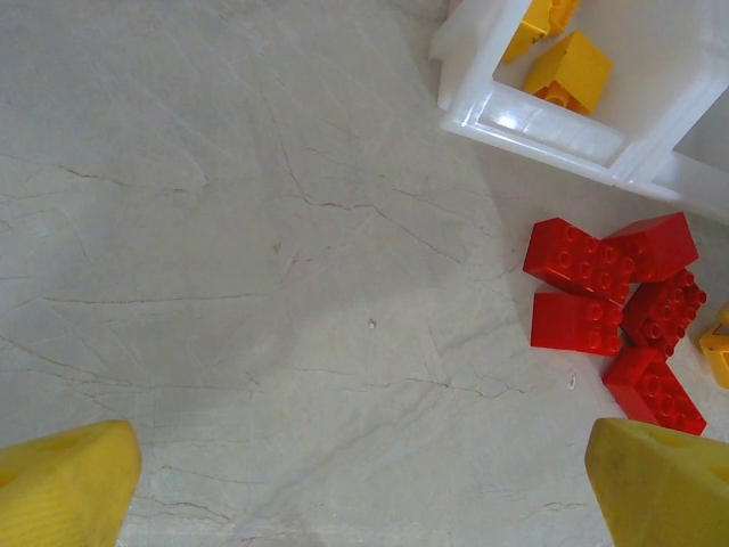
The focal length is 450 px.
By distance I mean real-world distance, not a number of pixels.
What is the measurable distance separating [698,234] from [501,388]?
0.694 feet

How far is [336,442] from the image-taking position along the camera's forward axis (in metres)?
0.21

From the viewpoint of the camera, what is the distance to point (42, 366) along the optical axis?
6.82 inches

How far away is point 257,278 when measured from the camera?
8.18 inches

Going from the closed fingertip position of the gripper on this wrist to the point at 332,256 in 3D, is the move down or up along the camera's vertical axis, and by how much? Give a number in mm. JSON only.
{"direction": "up", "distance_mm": 44}

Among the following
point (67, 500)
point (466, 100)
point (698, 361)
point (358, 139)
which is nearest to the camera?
point (67, 500)

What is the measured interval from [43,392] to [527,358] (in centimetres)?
23.8

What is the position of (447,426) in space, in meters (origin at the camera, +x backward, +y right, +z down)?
(-0.236, 0.047, 0.080)

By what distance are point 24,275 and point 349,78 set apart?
0.573 feet

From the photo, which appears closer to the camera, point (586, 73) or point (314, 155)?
point (314, 155)

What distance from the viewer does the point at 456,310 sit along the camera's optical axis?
24.5 cm

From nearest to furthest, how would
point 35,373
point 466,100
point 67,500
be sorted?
point 67,500
point 35,373
point 466,100

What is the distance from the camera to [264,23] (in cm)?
22.1

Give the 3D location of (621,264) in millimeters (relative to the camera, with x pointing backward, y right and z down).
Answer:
(-264, 157, -6)

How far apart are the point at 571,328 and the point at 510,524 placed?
0.11 meters

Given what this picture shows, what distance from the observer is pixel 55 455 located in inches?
2.90

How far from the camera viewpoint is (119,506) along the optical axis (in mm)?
87

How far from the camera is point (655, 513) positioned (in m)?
0.07

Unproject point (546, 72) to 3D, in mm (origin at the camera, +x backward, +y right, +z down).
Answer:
(-255, 108, -116)

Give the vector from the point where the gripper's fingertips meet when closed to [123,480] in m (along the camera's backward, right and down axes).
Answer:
(0.004, -0.048, 0.006)

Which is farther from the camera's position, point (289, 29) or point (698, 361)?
point (698, 361)

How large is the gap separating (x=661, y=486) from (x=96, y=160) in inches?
8.42

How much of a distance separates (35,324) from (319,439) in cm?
12.9

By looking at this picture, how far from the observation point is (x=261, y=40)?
0.22 meters

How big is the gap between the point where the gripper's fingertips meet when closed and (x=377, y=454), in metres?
0.14

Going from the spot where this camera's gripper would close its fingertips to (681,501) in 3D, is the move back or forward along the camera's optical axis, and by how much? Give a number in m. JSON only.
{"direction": "back", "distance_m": 0.025}
